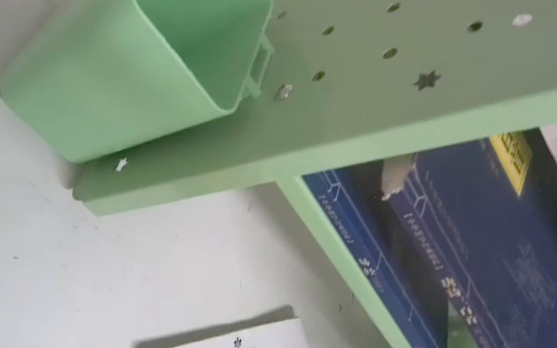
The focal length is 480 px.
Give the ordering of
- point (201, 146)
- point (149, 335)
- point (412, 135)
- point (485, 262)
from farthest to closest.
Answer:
point (149, 335)
point (485, 262)
point (201, 146)
point (412, 135)

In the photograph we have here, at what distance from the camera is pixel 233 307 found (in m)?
0.348

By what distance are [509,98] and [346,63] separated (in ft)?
0.238

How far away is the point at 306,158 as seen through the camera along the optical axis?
182 millimetres

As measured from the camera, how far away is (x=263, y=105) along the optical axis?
21.2cm

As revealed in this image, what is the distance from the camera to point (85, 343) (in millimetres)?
237

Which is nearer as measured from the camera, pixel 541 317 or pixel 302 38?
pixel 302 38

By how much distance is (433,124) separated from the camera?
0.158 metres

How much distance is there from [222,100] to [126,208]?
7.2cm

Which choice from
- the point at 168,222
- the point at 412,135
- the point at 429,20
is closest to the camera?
the point at 412,135

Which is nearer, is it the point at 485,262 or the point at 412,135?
the point at 412,135

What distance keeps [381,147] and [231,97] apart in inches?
2.79

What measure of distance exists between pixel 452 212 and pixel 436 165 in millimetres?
23

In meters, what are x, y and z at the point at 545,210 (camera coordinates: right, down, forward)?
(0.169, 0.023, 0.312)

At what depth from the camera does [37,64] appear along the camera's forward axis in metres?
0.203

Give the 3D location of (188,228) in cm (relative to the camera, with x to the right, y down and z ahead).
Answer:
(-6.1, 3.5, 32.2)

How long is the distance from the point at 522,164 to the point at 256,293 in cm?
20.6

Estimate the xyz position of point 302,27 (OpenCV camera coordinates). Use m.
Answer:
(0.011, -0.066, 0.241)

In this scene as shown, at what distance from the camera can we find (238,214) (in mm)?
376

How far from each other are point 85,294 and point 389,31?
18.7cm

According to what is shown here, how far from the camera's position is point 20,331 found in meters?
0.209

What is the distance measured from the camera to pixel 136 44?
0.585ft

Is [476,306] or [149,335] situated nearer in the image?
[476,306]
